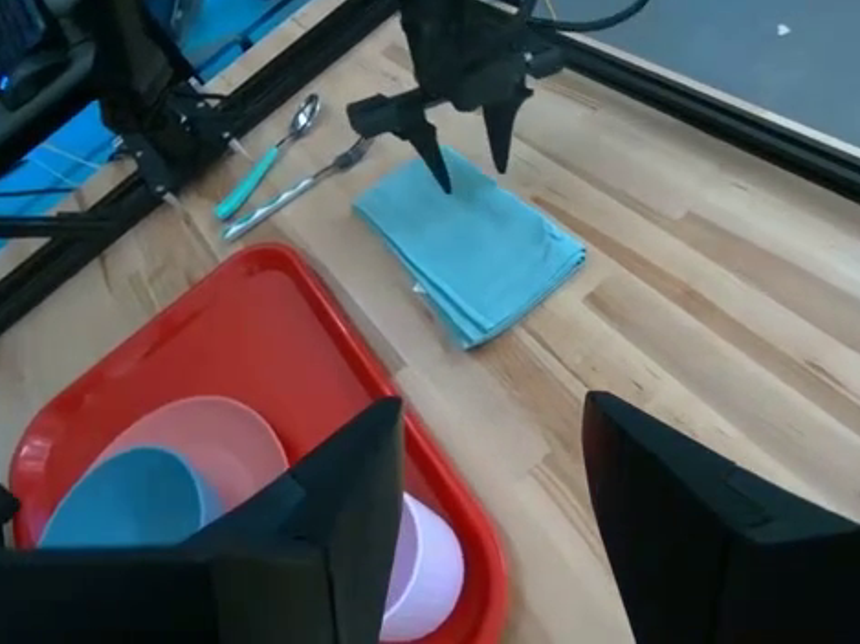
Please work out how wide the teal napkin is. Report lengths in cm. 11.6
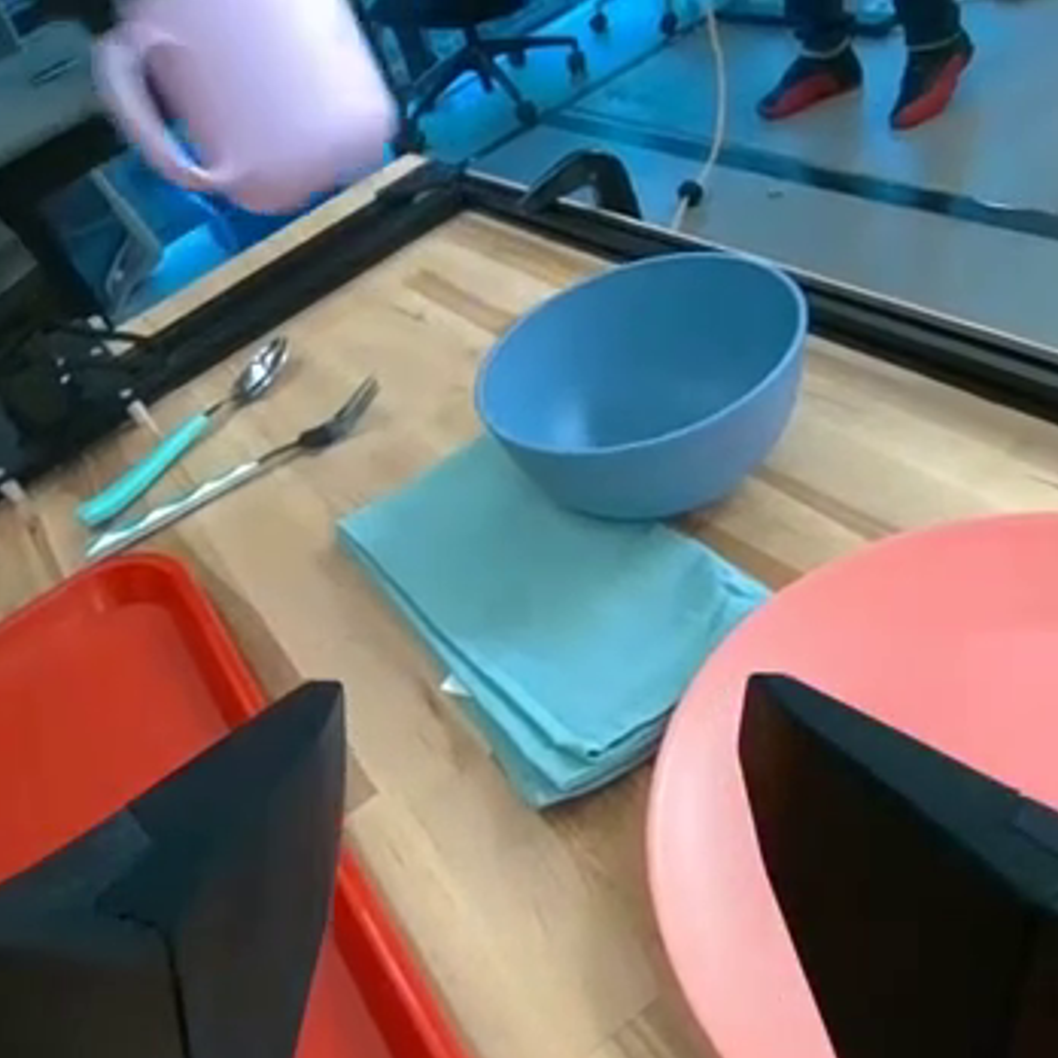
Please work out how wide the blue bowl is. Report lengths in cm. 14.6
